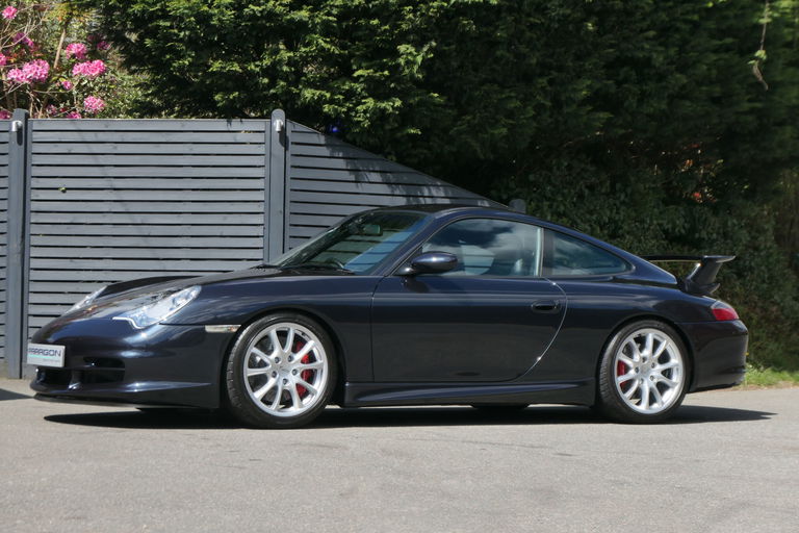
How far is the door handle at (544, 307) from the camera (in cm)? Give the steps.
Endpoints: (531, 306), (561, 306)
True size: about 16.9 cm
Apparent size = 561 - 531 = 30 px
Focal length: about 2060 px
Distance from the camera = focal length * true size / apparent size = 2060 * 16.9 / 30 = 1160.5 cm
